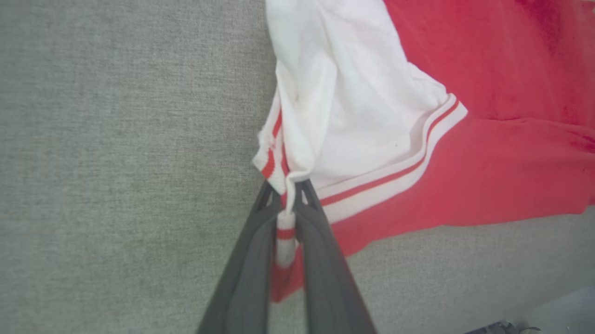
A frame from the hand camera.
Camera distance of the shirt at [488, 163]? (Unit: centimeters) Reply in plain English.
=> Measured from the camera, the shirt at [488, 163] is 17.3 cm away.
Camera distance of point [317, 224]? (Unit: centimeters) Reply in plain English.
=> Measured from the camera, point [317, 224] is 7.3 cm away.
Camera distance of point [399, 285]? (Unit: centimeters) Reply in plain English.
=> Measured from the camera, point [399, 285] is 16.0 cm away.
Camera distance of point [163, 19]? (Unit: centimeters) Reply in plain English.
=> Measured from the camera, point [163, 19] is 13.5 cm away.
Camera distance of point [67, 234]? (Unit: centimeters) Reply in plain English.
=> Measured from the camera, point [67, 234] is 11.2 cm away.
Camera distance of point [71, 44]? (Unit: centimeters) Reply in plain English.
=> Measured from the camera, point [71, 44] is 12.2 cm away.
